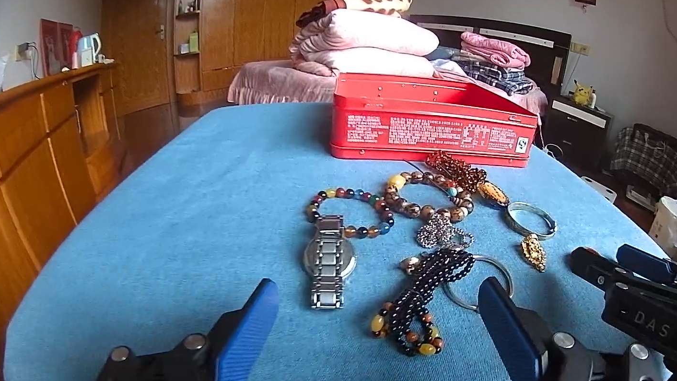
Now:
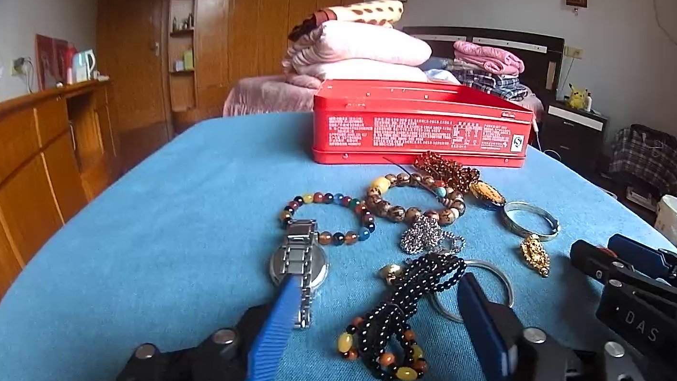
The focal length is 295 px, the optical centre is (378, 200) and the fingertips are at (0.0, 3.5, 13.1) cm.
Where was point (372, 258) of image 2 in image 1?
[393, 251]
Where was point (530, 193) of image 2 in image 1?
[531, 193]
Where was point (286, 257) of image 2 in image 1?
[320, 250]
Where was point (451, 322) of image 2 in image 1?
[461, 307]
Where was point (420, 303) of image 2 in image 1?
[436, 291]
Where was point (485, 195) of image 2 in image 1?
[491, 195]
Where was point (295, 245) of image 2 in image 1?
[327, 239]
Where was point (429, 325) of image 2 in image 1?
[443, 310]
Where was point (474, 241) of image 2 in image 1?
[481, 237]
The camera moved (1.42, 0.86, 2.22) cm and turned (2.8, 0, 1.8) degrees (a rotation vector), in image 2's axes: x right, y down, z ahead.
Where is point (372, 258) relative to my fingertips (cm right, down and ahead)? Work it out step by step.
Same point in image 1: (393, 251)
Lens distortion: small
Without the rotation = (393, 251) rotated by (-2.8, 0, -1.8) degrees = (395, 265)
Parallax in x = 395 - 372 = 23 px
Pixels from centre = 395 - 378 = 17 px
Depth = (focal length * move right - pixels from centre * move ahead) / parallax = (295 * 1.42 - 17 * 2.22) / 23 = (418.9 - 37.74) / 23 = 381.16 / 23 = 16.6 cm
Right of the camera = (x - centre x) * depth / focal length = (372 - 378) * 16.6 / 295 = -0.3 cm
Down from the camera = (y - centre y) * depth / focal length = (258 - 200) * 16.6 / 295 = 3.3 cm
Offset = (right, down, depth) - fingertips = (-0.3, 3.3, 16.6) - (0.0, 3.5, 13.1) = (-0.3, -0.2, 3.5) cm
Would closing now pinch that exact spot? no
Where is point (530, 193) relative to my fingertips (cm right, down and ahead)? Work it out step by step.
Same point in image 1: (531, 193)
Lens distortion: too large to triangulate
Estimated depth: about 26.0 cm
Right of the camera: about 14.7 cm
Down from the camera: about -0.7 cm
Offset = (right, down, depth) - fingertips = (14.7, -0.7, 26.0) - (0.0, 3.5, 13.1) = (14.7, -4.2, 12.9) cm
Would closing now pinch that exact spot? no
